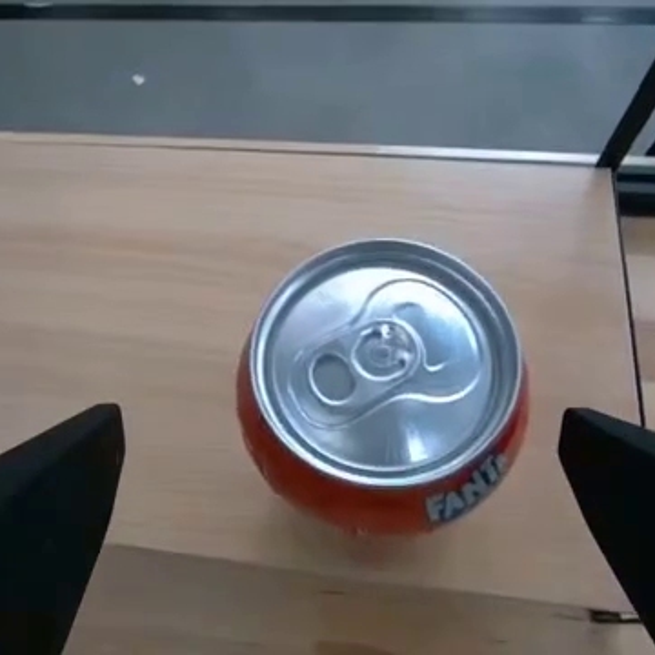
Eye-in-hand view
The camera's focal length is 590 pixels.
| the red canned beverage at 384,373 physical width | 7.5 centimetres. |
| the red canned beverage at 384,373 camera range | 15.5 centimetres. |
